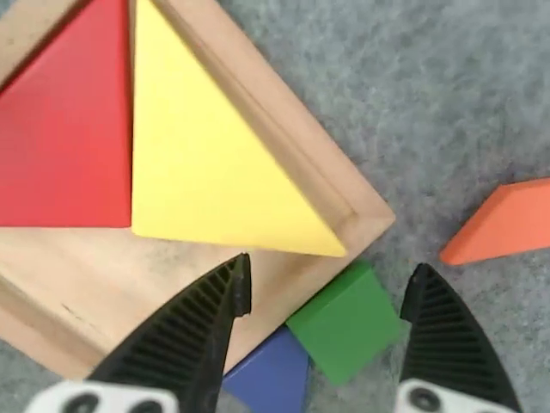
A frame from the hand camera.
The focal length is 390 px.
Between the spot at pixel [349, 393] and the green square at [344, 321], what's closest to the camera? green square at [344, 321]
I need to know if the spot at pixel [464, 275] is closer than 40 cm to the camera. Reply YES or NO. YES
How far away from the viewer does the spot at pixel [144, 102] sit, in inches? 5
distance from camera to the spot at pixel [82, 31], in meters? 0.11
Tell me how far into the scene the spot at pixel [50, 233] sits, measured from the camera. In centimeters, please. 13
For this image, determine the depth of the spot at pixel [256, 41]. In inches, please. 5
